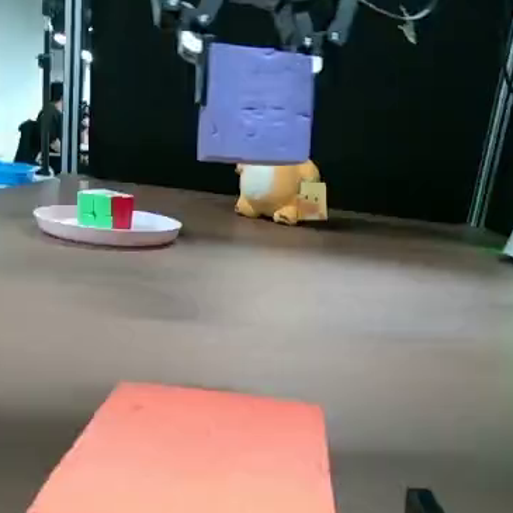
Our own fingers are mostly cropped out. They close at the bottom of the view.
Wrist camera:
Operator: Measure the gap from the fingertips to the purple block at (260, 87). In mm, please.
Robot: roughly 270 millimeters
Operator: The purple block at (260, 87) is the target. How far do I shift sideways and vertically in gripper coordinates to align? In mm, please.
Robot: 5 millimeters left and 171 millimeters up
